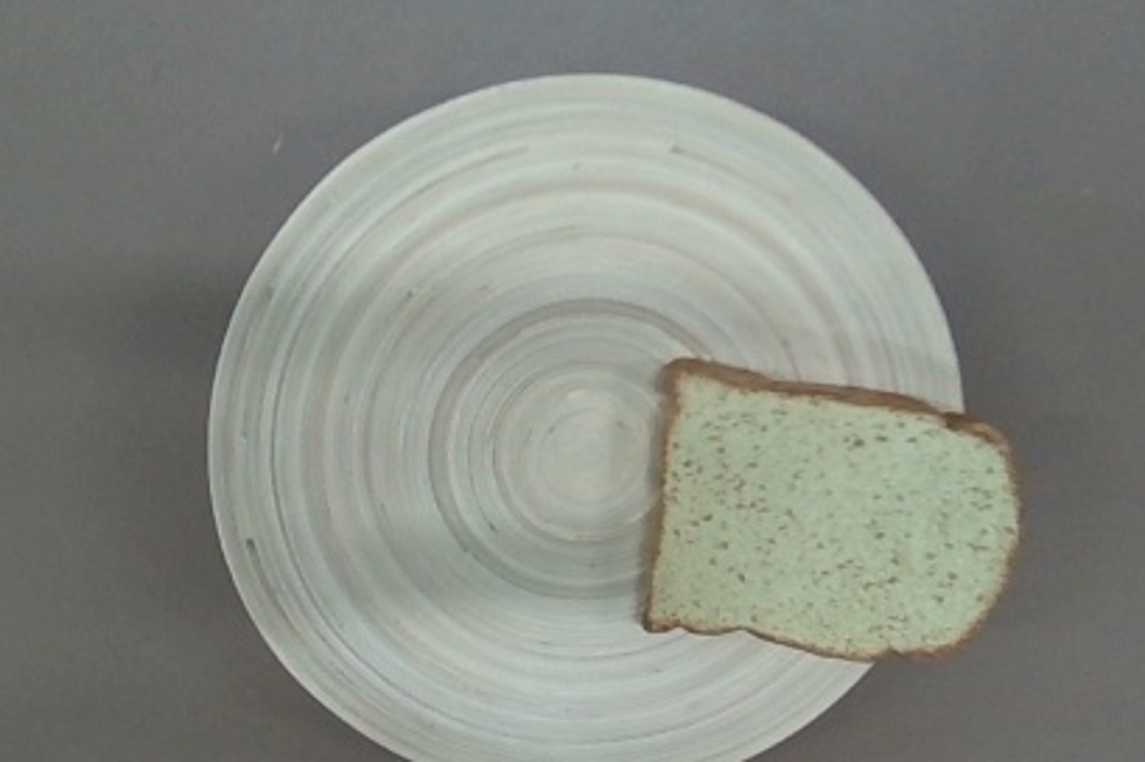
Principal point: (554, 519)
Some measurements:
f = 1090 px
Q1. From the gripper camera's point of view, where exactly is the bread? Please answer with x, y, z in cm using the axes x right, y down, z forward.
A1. [11.1, 0.9, 43.3]

